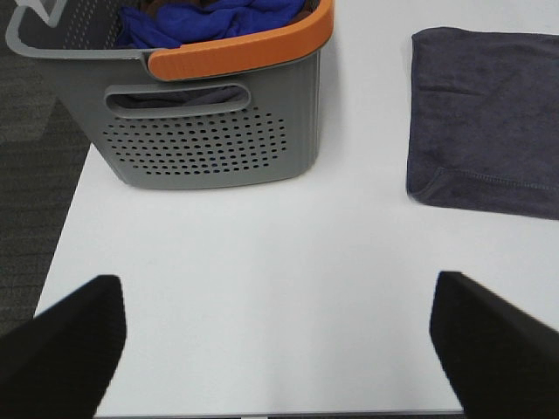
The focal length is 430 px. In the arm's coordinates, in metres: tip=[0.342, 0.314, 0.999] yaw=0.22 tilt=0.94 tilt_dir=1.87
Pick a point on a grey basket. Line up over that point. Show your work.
Grey basket: pixel (258, 137)
Where the gripper would land: (307, 412)
Offset right in the picture ≈ -0.034 m
Offset up in the picture ≈ 0.223 m
Picture right, in the arm's axes = (cos(yaw), sin(yaw)) = (cos(0.22), sin(0.22)) = (0.976, 0.218)
Picture up, in the arm's axes = (-sin(yaw), cos(yaw)) = (-0.218, 0.976)
Move = offset right × picture right + offset up × picture up = -0.034 × (0.976, 0.218) + 0.223 × (-0.218, 0.976) = (-0.082, 0.210) m
New position = tip + move = (0.342, 0.314) + (-0.082, 0.210) = (0.260, 0.524) m
Distance to move = √((-0.082)² + 0.210²) = 0.225 m
Lined up before moving (within 0.02 m)? 0.225 ≥ 0.02, so no
